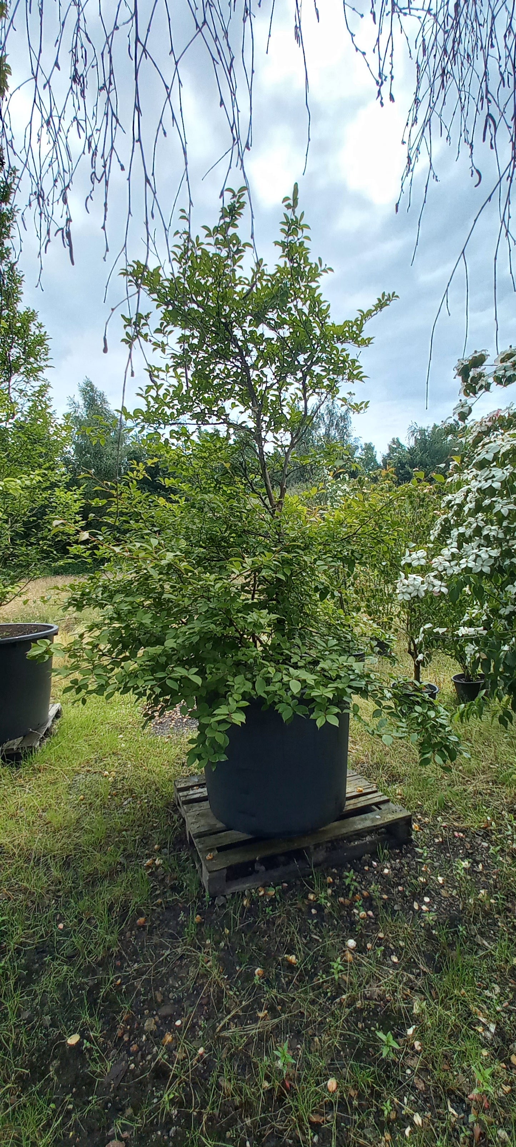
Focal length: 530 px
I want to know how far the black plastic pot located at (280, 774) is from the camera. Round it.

It's about 267cm away.

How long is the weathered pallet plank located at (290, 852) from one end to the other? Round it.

Best guess, 113cm.

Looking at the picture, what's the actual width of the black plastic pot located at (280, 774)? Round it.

It's about 75cm across.

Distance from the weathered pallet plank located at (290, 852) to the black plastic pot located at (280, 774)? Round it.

It's about 44cm.

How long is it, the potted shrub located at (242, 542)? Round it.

I'd put the potted shrub located at (242, 542) at 321cm.

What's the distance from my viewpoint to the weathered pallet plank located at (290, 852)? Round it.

That's 275cm.

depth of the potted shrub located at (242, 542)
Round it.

About 274cm from the camera.

